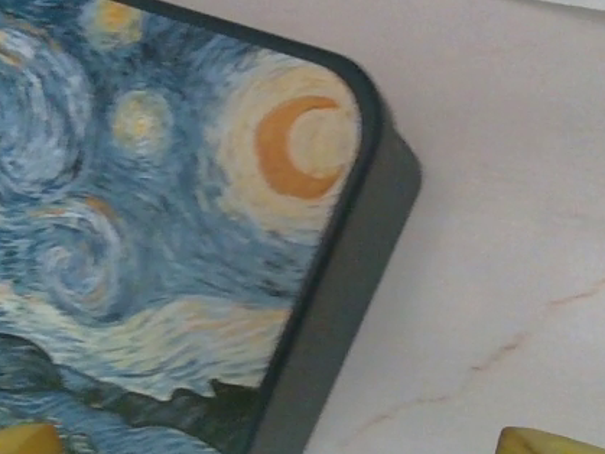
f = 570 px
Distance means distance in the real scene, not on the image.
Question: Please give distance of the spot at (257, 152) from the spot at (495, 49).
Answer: approx. 9.5 centimeters

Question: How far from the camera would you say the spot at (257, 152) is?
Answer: approx. 10.8 centimeters

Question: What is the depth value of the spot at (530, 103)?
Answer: approx. 16.5 centimeters

